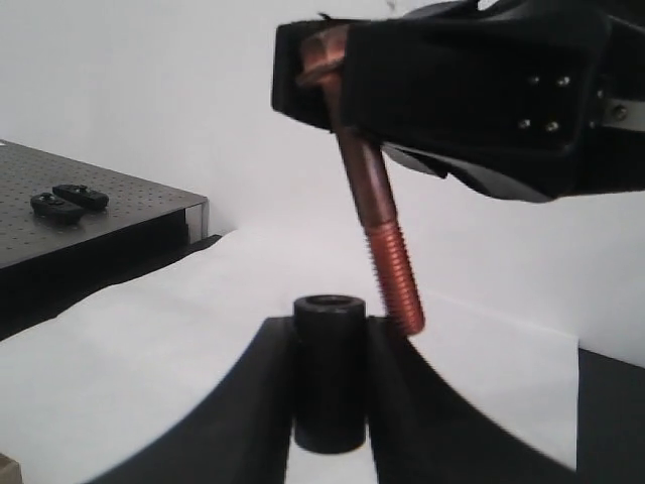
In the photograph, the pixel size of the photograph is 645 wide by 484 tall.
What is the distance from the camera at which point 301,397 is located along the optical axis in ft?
0.36

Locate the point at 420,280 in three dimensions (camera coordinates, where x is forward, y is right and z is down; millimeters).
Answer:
(766, 150, 93)

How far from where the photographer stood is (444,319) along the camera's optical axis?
2.258 feet

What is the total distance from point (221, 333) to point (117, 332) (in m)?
0.12

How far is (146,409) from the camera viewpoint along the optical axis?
476 mm

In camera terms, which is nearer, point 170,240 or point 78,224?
point 78,224

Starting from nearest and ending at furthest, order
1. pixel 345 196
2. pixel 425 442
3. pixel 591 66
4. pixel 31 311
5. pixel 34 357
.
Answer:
pixel 425 442, pixel 591 66, pixel 34 357, pixel 31 311, pixel 345 196

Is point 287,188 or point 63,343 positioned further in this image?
point 287,188

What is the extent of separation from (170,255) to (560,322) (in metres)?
0.59

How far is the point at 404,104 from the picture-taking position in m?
0.12

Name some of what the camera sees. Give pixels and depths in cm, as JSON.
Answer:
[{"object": "short black sleeve", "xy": [330, 376], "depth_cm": 10.8}, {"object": "bolt", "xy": [375, 216], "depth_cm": 12.5}]

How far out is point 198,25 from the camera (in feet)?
2.63

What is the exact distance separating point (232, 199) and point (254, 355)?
80.8 cm

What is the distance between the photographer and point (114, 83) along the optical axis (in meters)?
0.91

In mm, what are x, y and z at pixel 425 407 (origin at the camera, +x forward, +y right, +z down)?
(77, 16, 29)

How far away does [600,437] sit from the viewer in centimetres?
50.5

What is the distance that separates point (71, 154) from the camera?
3.371 ft

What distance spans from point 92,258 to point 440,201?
502 mm
